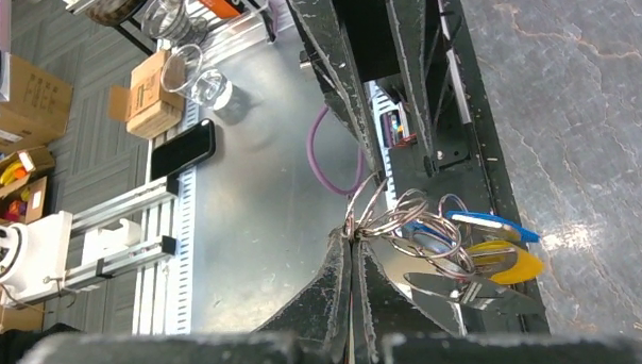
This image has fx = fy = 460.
Q: the depth at the spot at pixel (265,241)?
A: 67.7 cm.
Q: Which is further off, the spot at pixel (223,208) or the spot at pixel (94,13)?
A: The spot at pixel (94,13).
Q: Which is the more distant of the spot at pixel (40,38) and the spot at pixel (248,166)?
A: The spot at pixel (40,38).
Q: how far away is the spot at pixel (150,104) from the camera in this shot
A: 85.2 cm.
Q: Tell me the distance from the viewpoint to the spot at pixel (557,37).
A: 55.2 cm.
